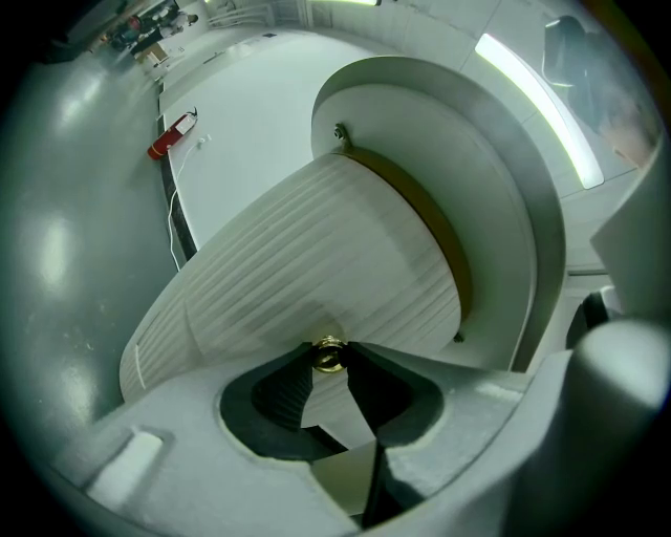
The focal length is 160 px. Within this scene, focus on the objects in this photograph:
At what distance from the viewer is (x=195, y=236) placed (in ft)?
2.244

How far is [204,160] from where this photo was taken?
27.29 inches

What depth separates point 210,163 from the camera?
69.5 centimetres

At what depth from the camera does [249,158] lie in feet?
2.337

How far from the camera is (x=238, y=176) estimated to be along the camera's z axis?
0.707 m

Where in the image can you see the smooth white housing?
[513, 199]

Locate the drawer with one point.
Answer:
(314, 252)

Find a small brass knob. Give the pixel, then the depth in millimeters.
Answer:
(327, 359), 104 millimeters

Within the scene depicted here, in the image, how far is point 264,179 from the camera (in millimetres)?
719

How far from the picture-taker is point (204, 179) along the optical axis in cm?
69.2

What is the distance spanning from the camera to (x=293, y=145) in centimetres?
73.6
